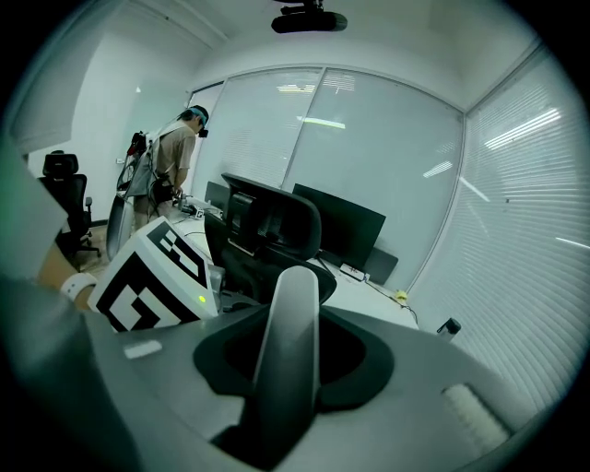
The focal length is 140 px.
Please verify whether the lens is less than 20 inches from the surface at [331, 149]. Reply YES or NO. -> NO.
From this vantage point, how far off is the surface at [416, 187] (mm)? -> Approximately 761 millimeters.
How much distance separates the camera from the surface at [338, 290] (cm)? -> Approximately 78.2 centimeters.
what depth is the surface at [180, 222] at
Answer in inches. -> Approximately 30.8 inches.
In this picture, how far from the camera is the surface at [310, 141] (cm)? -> Approximately 98.2 centimeters.
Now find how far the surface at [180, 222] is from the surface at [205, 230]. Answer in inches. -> Approximately 19.9 inches.
